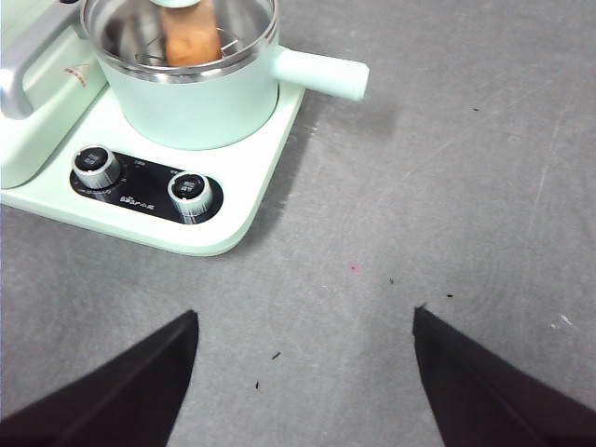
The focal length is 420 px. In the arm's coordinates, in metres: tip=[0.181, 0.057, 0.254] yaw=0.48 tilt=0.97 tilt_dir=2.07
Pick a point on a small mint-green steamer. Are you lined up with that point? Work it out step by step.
Small mint-green steamer: pixel (206, 106)
Spot straight below the gripper: (312, 437)
Gap right in the picture ≈ -0.084 m
Gap up in the picture ≈ 0.224 m
Picture right, in the arm's axes = (cos(yaw), sin(yaw)) = (cos(0.48), sin(0.48)) = (0.887, 0.462)
Picture up, in the arm's axes = (-sin(yaw), cos(yaw)) = (-0.462, 0.887)
Move = gap right × picture right + gap up × picture up = -0.084 × (0.887, 0.462) + 0.224 × (-0.462, 0.887) = (-0.178, 0.160) m
New position = tip + move = (0.181, 0.057) + (-0.178, 0.160) = (0.003, 0.217) m
Length of the move = √((-0.178)² + 0.160²) = 0.239 m
Lined up (within 0.02 m)? 0.239 ≥ 0.02, so no
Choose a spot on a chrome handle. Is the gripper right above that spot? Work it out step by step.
Chrome handle: pixel (11, 88)
Spot straight below the gripper: (312, 437)
Gap right in the picture ≈ -0.237 m
Gap up in the picture ≈ 0.231 m
Picture right, in the arm's axes = (cos(yaw), sin(yaw)) = (cos(0.48), sin(0.48)) = (0.887, 0.462)
Picture up, in the arm's axes = (-sin(yaw), cos(yaw)) = (-0.462, 0.887)
Move = gap right × picture right + gap up × picture up = -0.237 × (0.887, 0.462) + 0.231 × (-0.462, 0.887) = (-0.317, 0.095) m
New position = tip + move = (0.181, 0.057) + (-0.317, 0.095) = (-0.136, 0.152) m
Length of the move = √((-0.317)² + 0.095²) = 0.331 m
Lined up (within 0.02 m)? 0.331 ≥ 0.02, so no
